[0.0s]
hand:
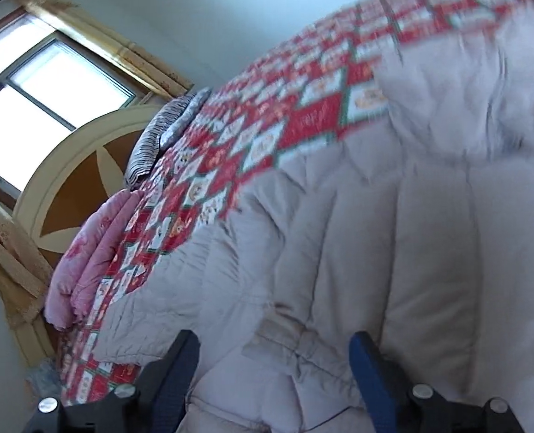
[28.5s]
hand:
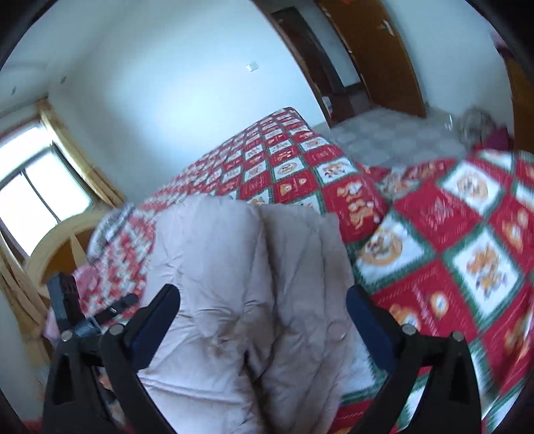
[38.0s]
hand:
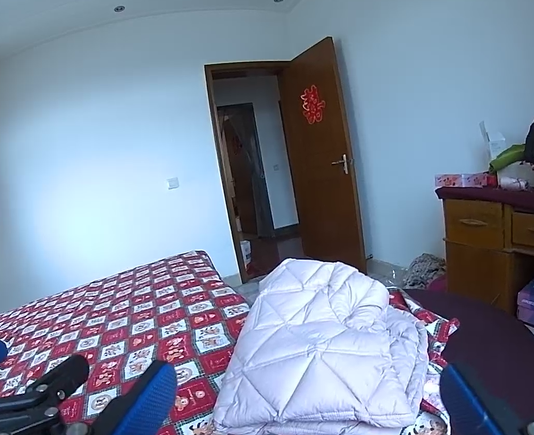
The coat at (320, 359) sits 0.29 m from the camera.
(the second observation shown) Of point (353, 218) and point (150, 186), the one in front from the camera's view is point (353, 218).
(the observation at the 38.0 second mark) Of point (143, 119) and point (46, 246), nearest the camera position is point (46, 246).
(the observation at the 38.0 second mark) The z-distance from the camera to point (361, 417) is 0.23 m.
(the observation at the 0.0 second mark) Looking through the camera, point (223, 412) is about 0.16 m away.
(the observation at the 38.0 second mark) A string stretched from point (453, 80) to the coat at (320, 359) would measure 1.81 m.
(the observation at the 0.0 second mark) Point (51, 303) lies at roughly 0.77 m from the camera.
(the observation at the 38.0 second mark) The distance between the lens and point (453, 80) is 1.48 m.
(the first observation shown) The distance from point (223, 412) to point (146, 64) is 2.04 m.
